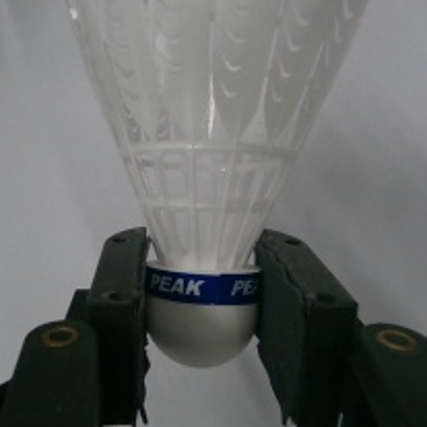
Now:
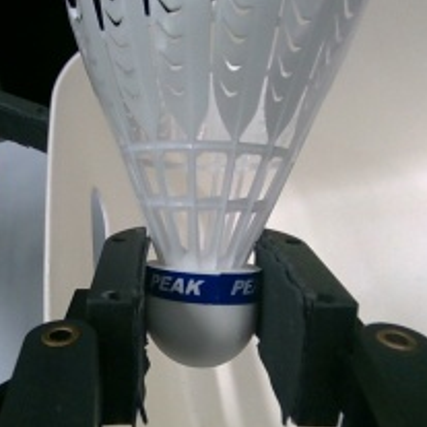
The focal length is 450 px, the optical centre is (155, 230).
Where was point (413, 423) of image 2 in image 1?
on the gripper
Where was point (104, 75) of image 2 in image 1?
moved
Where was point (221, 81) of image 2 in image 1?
moved
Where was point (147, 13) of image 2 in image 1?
moved
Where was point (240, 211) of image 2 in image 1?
moved
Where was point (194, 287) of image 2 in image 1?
moved
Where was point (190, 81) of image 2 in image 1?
moved
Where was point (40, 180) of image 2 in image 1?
out of view
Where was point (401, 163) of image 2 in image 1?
out of view
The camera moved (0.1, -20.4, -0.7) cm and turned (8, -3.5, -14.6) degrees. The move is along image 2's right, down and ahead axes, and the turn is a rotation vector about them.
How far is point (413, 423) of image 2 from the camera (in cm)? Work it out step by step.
Match in image 1: it moves with the camera, so can't triangulate
Depth ≈ 5.1 cm
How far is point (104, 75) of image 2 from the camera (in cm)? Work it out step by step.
Match in image 1: it moved, so can't triangulate
Depth ≈ 7.5 cm
